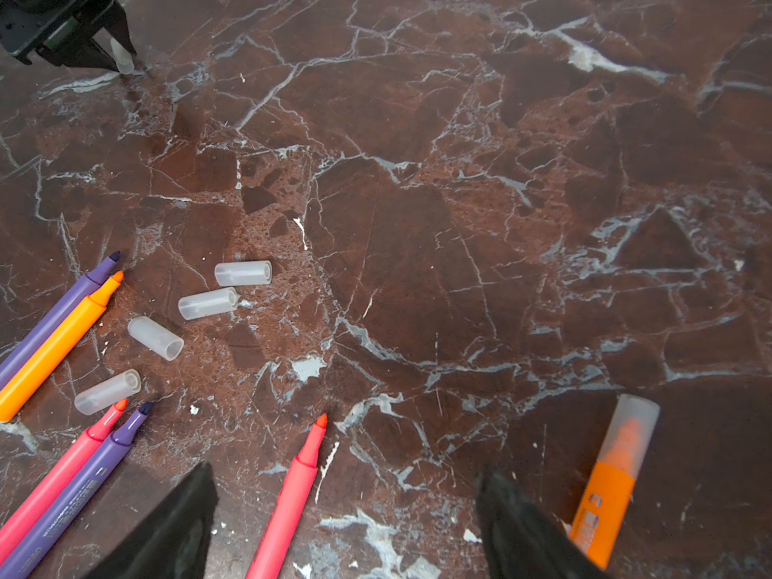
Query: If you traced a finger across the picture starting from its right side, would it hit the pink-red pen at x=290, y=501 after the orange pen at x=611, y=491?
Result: Yes.
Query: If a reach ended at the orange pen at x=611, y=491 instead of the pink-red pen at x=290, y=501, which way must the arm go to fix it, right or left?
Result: Left.
